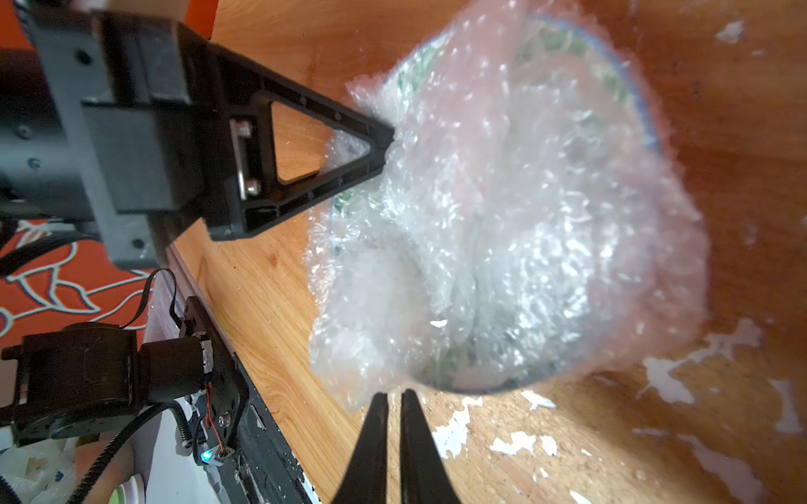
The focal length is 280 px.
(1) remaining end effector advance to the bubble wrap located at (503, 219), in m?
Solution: 0.014 metres from the fingertips.
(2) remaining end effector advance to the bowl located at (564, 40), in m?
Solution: 0.028 metres from the fingertips.
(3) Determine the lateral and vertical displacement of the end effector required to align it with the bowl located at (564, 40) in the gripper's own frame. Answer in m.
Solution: The sideways and vertical offset from the gripper's axis to the bowl located at (564, 40) is 0.044 metres right and 0.100 metres up.
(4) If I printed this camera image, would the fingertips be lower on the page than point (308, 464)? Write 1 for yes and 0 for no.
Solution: 0.
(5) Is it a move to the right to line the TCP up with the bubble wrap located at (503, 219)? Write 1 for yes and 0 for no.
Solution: 1
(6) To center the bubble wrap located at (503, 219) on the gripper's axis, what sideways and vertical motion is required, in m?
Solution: Move the gripper 0.030 metres right and 0.058 metres up.
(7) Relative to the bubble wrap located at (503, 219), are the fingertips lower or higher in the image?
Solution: The fingertips are lower in the image.
